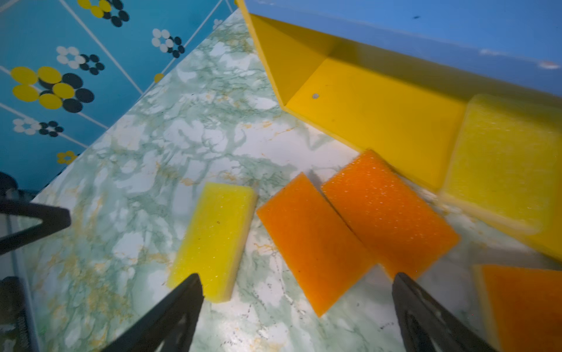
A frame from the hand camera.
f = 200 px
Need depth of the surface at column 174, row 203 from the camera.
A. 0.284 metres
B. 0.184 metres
A. 0.284 metres
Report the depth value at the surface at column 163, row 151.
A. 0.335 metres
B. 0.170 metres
A. 0.335 metres
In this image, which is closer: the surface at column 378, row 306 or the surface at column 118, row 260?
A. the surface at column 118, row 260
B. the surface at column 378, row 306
B. the surface at column 378, row 306
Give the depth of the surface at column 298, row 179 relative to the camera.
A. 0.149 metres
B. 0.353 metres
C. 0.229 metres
C. 0.229 metres
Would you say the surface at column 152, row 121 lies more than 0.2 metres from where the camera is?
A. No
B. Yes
B. Yes
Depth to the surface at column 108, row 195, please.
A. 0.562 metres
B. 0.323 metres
B. 0.323 metres
